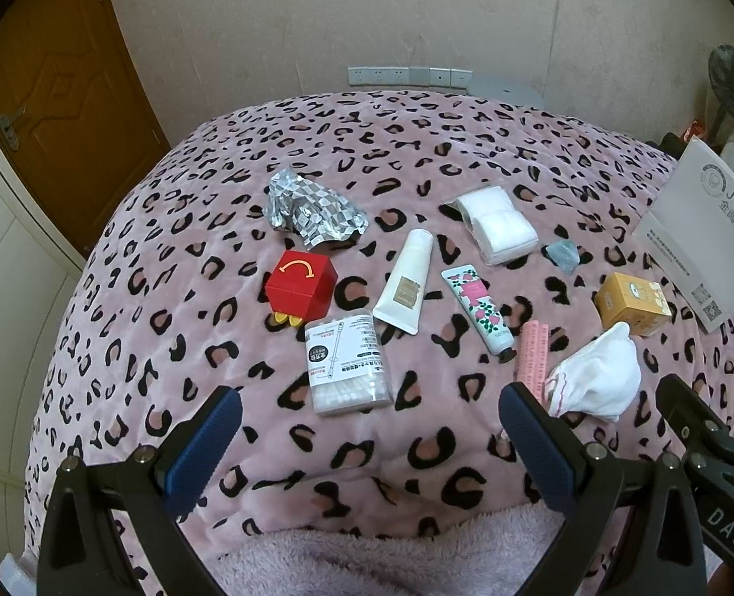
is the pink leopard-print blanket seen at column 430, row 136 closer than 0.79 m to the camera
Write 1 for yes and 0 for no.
1
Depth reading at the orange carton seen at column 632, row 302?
About 0.219 m.
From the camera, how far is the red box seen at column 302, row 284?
About 0.271 m.
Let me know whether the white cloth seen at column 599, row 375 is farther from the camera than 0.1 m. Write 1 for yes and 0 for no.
1
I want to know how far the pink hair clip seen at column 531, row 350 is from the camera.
About 0.235 m.
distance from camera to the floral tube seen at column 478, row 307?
About 0.273 m.
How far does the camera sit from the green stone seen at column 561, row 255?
About 0.296 m.
